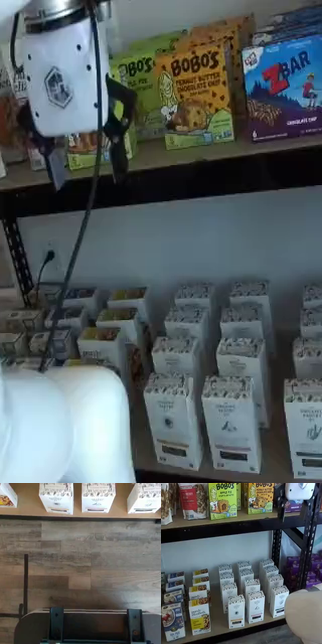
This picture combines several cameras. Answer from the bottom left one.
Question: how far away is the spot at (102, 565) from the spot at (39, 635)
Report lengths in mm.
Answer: 472 mm

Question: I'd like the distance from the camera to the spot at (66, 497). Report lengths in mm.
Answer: 754 mm

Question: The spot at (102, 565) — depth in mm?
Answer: 969 mm

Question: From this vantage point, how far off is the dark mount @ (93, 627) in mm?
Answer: 620 mm

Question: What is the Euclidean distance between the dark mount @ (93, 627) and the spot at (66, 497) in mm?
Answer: 468 mm

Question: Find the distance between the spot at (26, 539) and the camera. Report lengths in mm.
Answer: 985 mm

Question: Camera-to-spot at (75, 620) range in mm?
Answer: 623 mm

